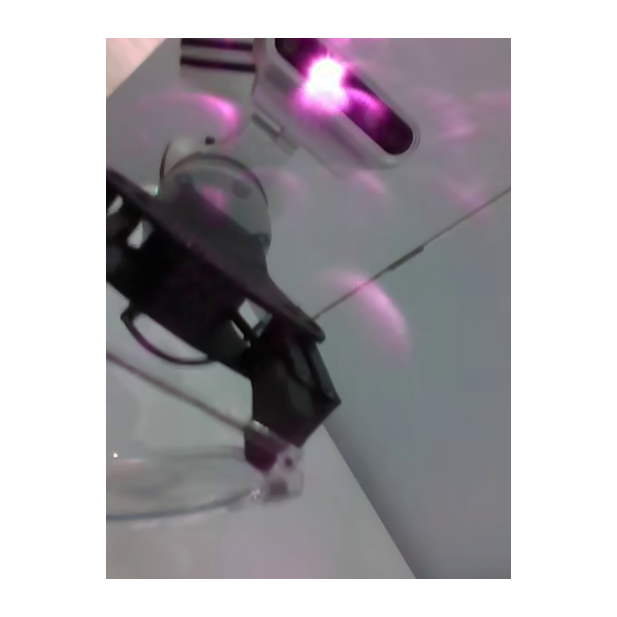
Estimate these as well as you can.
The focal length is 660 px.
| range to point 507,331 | 67cm. |
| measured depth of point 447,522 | 74cm. |
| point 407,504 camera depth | 76cm. |
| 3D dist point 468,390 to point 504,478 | 10cm. |
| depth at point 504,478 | 71cm. |
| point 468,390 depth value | 70cm. |
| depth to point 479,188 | 65cm. |
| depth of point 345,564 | 67cm. |
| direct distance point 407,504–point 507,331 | 23cm. |
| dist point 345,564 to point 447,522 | 14cm. |
